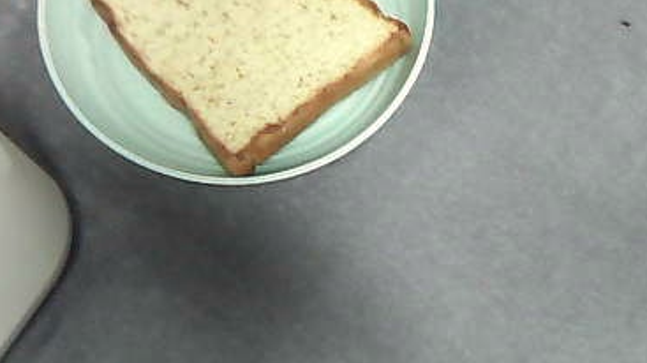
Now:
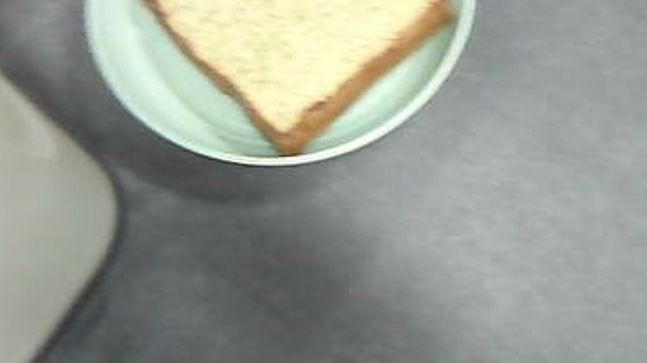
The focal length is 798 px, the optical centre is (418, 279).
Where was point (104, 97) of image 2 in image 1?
[59, 110]
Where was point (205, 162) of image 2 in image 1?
[160, 179]
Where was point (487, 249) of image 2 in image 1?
[446, 263]
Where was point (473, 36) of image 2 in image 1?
[432, 52]
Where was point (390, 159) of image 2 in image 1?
[349, 173]
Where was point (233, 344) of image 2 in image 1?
[190, 360]
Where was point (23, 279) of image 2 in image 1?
out of view
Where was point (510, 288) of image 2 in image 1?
[469, 302]
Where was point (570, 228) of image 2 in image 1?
[528, 242]
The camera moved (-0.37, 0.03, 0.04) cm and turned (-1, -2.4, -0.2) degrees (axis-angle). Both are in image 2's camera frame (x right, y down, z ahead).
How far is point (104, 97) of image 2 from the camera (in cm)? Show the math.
In image 1: (59, 110)
Lens distortion: small
With the camera's turn undone = (59, 110) rotated by (1, 2.4, 0.2) degrees = (98, 97)
Parallax in x = 98 - 104 = -6 px, too small to triangulate
Estimated depth ≈ 43.3 cm
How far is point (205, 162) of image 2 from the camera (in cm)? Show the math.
In image 1: (160, 179)
Lens distortion: small
With the camera's turn undone = (160, 179) rotated by (1, 2.4, 0.2) degrees = (196, 165)
Parallax in x = 196 - 205 = -9 px, too small to triangulate
Estimated depth ≈ 41.6 cm
